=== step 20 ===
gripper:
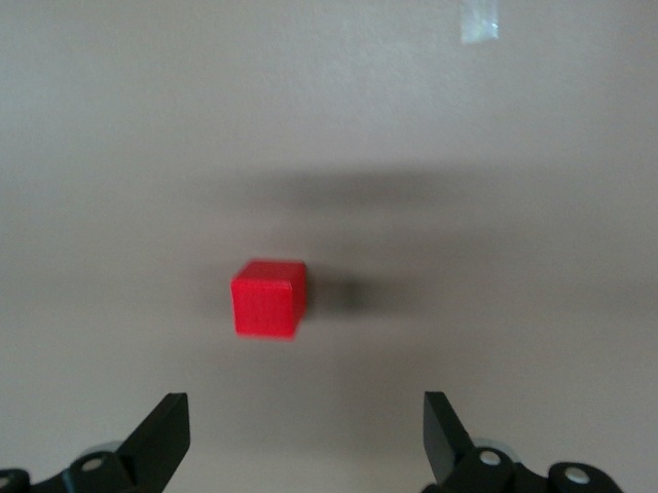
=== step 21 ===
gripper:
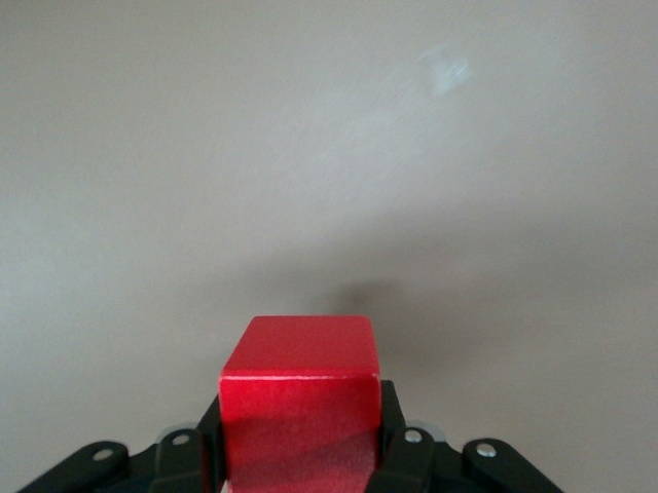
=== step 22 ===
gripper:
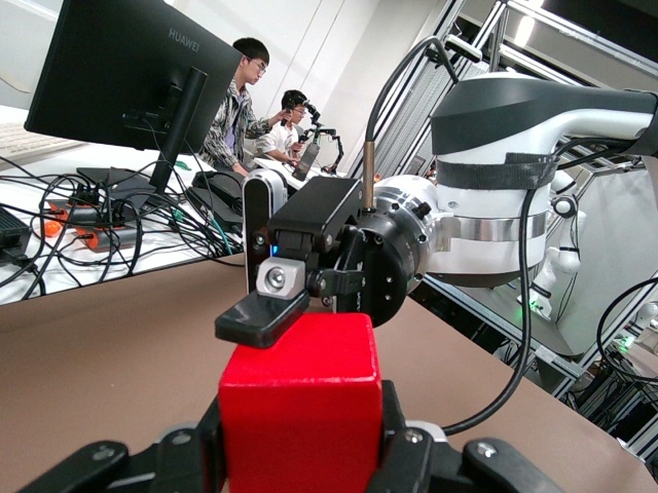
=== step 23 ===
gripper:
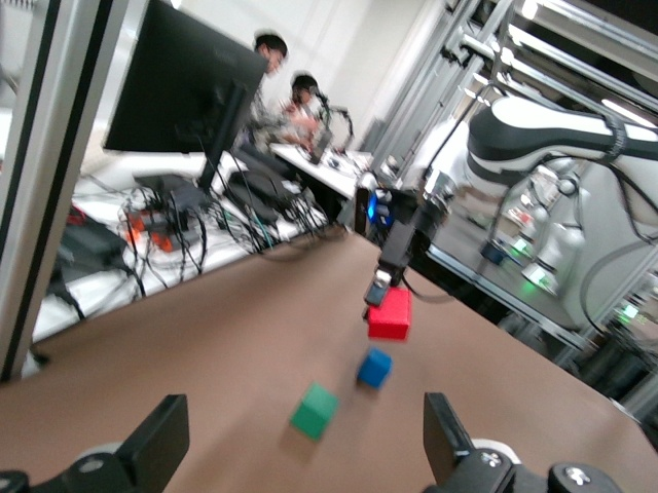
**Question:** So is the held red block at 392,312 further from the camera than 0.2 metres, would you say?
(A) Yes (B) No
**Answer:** (A) Yes

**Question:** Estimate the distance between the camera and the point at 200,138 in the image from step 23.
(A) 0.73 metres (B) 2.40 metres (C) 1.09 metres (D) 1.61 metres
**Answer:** (C) 1.09 metres

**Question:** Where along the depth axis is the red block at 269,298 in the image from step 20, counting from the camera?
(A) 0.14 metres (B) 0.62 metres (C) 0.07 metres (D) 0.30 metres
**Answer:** (D) 0.30 metres

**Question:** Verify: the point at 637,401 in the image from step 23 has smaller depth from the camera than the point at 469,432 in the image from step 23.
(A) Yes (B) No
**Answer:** (B) No

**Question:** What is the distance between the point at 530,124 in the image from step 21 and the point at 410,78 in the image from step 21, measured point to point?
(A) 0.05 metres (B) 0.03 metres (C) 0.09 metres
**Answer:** (C) 0.09 metres

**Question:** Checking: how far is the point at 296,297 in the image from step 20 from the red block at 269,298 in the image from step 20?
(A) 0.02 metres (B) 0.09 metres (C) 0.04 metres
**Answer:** (A) 0.02 metres

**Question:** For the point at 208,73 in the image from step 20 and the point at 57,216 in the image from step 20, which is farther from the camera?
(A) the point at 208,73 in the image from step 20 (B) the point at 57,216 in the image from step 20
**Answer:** (B) the point at 57,216 in the image from step 20

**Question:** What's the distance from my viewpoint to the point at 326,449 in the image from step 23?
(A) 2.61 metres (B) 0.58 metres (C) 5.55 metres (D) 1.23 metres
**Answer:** (B) 0.58 metres

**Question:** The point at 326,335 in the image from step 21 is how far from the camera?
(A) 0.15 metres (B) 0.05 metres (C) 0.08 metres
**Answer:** (A) 0.15 metres

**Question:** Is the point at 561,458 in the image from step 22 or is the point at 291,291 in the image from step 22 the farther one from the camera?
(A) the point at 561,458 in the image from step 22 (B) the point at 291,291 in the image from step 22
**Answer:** (A) the point at 561,458 in the image from step 22

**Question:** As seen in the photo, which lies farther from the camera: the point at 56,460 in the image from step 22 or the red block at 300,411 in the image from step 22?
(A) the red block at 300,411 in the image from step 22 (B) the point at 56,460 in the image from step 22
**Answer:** (B) the point at 56,460 in the image from step 22

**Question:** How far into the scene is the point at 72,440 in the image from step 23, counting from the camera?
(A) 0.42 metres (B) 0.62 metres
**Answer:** (A) 0.42 metres

